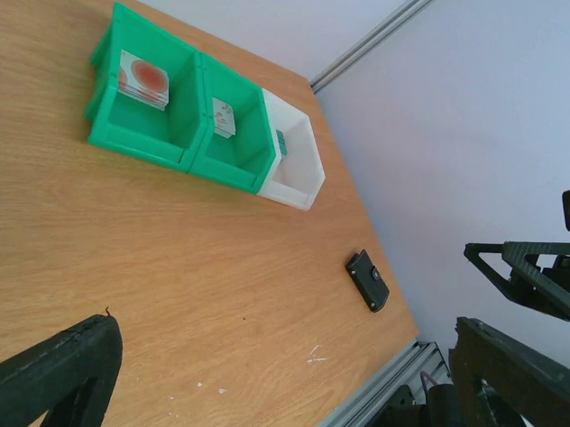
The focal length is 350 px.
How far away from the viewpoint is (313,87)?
3.226ft

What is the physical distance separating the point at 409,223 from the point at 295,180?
0.350m

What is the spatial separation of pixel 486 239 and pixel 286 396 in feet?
1.785

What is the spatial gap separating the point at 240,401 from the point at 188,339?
0.309 feet

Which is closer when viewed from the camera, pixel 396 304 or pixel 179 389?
pixel 179 389

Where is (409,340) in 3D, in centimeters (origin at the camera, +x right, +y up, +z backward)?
(26.0, -26.5, -73.9)

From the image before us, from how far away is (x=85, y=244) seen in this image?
34.8cm

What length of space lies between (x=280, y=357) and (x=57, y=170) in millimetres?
346

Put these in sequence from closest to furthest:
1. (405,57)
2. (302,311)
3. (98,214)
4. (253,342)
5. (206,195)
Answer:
(98,214)
(253,342)
(206,195)
(302,311)
(405,57)

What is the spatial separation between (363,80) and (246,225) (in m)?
0.579

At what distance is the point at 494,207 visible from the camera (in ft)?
2.395

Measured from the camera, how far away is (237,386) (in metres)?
0.404

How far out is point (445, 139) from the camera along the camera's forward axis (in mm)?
784

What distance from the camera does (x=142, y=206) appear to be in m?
0.414

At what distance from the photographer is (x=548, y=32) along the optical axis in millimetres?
666

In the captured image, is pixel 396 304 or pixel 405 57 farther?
pixel 405 57

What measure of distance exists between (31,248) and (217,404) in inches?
9.54

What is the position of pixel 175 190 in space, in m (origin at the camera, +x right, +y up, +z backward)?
(-0.143, 0.030, -0.460)

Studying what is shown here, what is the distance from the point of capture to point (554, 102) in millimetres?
665

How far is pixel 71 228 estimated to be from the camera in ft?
1.131

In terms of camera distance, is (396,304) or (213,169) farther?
(396,304)

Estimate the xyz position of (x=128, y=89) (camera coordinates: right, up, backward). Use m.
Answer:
(-0.202, 0.160, -0.451)

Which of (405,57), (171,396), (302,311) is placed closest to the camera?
(171,396)
